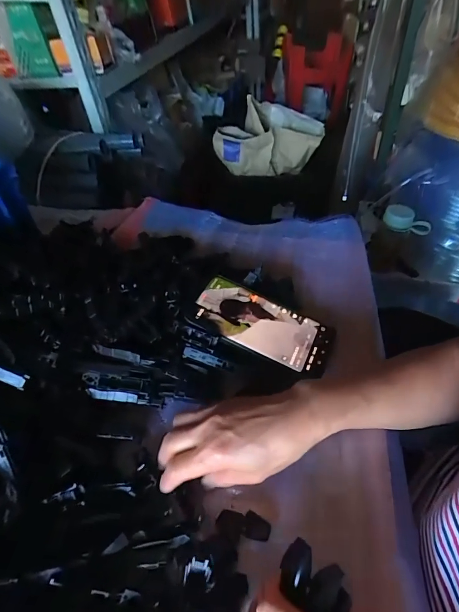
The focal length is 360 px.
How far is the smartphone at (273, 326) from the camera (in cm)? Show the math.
Opposite edges: (198, 296), (327, 358)
Real size across the view ≈ 16.3 cm
Size in the image = √((327 - 198)² + (358 - 296)²) = 143 px
Depth = focal length × real size / size in the image = 360 × 16.3 / 143 = 41.0 cm
